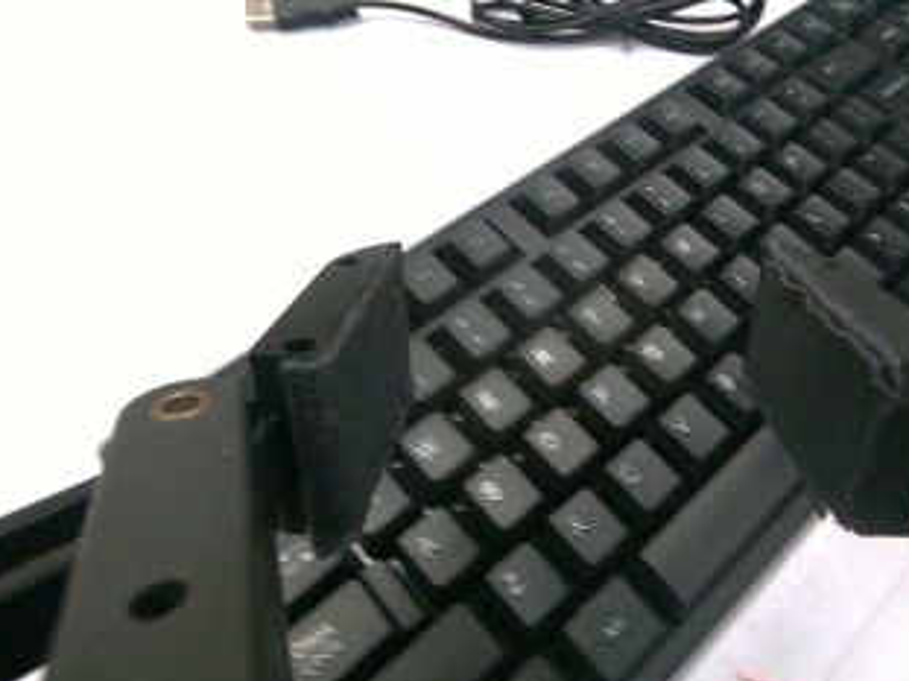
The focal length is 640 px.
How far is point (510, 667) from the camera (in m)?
0.14
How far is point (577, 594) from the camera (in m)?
0.14
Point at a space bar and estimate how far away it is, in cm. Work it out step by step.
Pixel: (726, 515)
Edges: (692, 497), (741, 544)
Size in pixels = √((741 − 692)² + (544 − 497)²) = 68 px
Real size ≈ 1.5 cm
Depth = focal length × real size ÷ size in pixels = 640 × 1.5 ÷ 68 = 14.1 cm
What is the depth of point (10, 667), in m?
0.06
